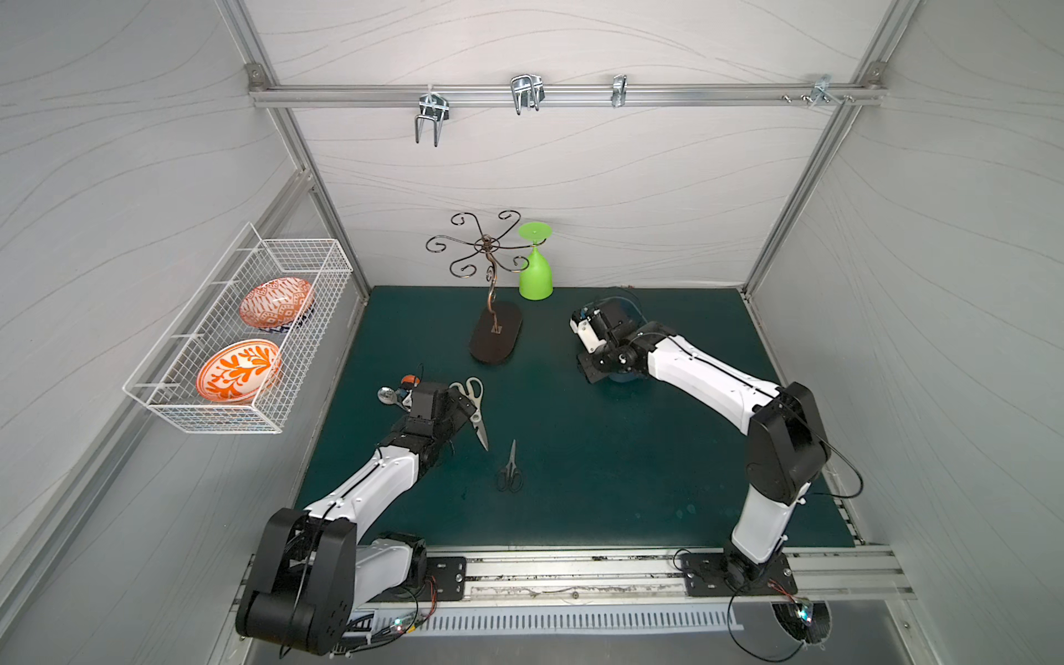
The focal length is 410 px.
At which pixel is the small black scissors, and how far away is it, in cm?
(509, 477), 87.2 cm
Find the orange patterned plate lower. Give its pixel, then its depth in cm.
(252, 367), 65.3 cm
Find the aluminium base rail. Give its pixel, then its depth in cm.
(496, 577), 76.4 cm
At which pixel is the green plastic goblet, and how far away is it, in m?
(535, 274), 0.945 m
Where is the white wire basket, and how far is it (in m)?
(250, 334), 0.719 m
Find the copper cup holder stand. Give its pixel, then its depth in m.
(495, 338), 1.108 m
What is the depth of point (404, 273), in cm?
120.8
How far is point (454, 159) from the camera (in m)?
0.944
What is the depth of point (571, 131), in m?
0.913
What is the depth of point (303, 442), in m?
0.950
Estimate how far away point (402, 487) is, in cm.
58.6
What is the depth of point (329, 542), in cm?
42.0
